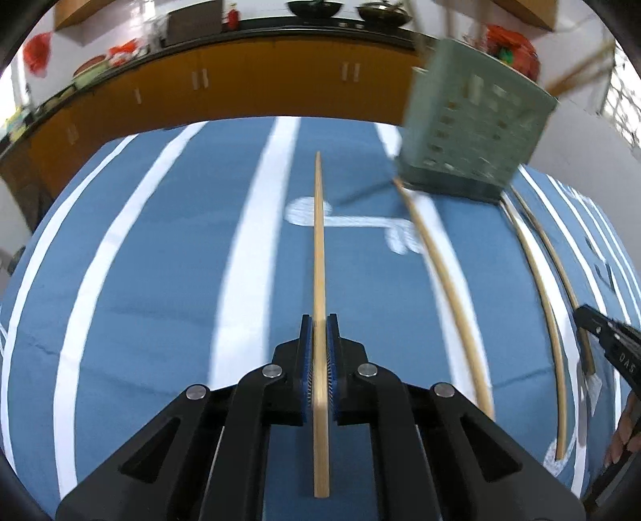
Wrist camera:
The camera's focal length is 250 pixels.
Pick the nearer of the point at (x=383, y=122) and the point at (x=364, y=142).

The point at (x=364, y=142), it seems.

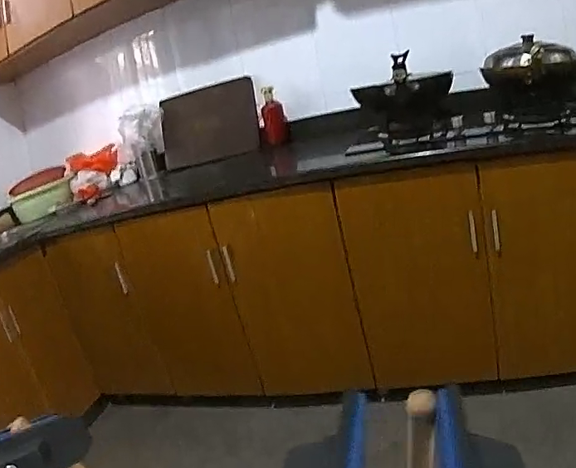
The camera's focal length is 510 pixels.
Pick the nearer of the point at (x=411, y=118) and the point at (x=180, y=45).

The point at (x=411, y=118), it seems.

